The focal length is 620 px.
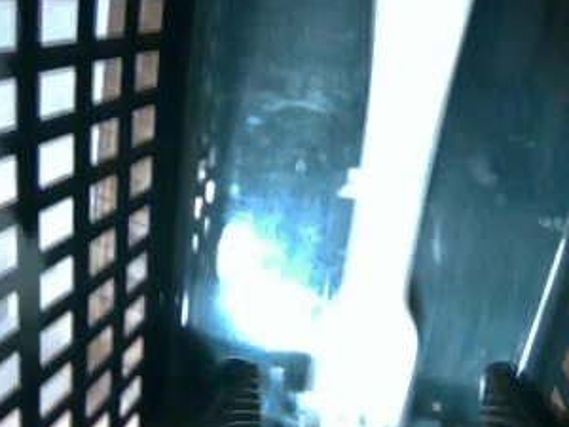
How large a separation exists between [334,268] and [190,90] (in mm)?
58

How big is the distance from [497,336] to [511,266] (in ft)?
0.068

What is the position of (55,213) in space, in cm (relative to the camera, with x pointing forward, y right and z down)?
(12.3, -4.3, 0.0)

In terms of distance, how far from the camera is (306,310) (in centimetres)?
16.7

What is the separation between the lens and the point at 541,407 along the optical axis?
0.076m

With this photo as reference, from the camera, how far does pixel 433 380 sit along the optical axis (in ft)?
0.552

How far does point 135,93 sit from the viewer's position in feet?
0.456

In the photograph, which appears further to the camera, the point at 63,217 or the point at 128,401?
the point at 128,401

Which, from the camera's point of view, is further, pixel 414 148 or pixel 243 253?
pixel 243 253

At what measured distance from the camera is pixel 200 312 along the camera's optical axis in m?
0.177

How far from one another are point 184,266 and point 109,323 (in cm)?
2.8

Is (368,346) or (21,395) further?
(368,346)

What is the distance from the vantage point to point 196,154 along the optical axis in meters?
0.160

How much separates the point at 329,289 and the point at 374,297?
0.043 ft

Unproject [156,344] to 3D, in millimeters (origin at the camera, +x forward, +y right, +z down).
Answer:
(174, -34, 35)

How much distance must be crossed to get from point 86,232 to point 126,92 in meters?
0.031

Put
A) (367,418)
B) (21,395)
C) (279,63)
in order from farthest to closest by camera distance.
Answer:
(367,418)
(279,63)
(21,395)

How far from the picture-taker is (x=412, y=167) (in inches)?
5.59

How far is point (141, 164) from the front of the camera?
0.147 m

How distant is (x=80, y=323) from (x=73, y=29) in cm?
6.1

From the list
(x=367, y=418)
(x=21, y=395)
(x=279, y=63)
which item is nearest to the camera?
(x=21, y=395)

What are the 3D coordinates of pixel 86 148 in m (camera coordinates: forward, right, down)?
(0.128, -0.039, -0.013)

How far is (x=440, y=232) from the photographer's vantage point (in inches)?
6.04
